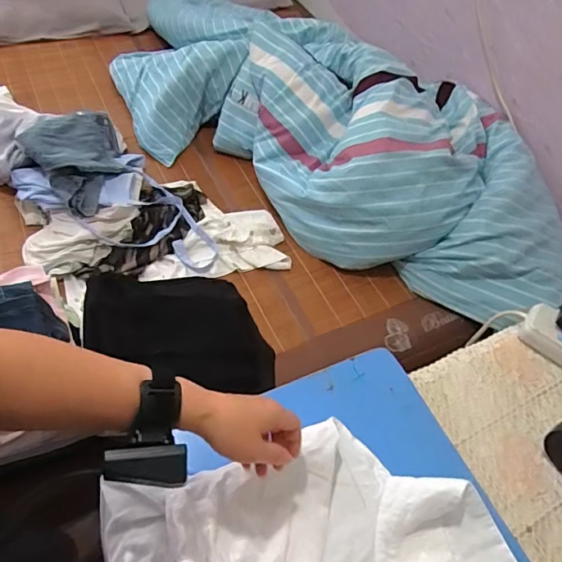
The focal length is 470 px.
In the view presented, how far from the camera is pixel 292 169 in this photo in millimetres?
1216

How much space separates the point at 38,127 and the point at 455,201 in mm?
1056

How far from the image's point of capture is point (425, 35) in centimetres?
150.8

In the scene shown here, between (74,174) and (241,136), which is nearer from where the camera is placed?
(74,174)

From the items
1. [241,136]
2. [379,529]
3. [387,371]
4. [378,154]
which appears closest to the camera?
[379,529]

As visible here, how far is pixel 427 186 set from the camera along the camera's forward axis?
1.086 metres

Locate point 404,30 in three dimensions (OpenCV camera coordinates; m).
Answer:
(0.420, -0.861, 1.594)

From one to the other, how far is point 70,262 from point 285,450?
0.790 meters

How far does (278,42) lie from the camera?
1.253 metres

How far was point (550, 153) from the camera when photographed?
1.254 m

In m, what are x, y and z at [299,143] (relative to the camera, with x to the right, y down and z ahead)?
(0.048, -0.376, 1.264)

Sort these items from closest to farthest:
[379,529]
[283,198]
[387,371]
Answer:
[379,529], [387,371], [283,198]

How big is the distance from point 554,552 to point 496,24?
125.6 centimetres

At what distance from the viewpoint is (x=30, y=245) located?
1.071 metres

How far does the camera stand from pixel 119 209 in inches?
44.09

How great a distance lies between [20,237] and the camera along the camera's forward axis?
1.101m

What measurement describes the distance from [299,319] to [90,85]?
118.9 cm

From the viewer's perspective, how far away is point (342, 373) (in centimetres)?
64.9

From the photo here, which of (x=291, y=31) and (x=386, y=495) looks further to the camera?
(x=291, y=31)

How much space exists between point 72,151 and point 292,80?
59.9 cm

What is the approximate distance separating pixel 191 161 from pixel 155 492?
1061mm

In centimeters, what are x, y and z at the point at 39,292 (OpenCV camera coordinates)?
(-39.9, 1.8, 74.5)

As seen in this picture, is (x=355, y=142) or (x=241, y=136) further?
(x=241, y=136)
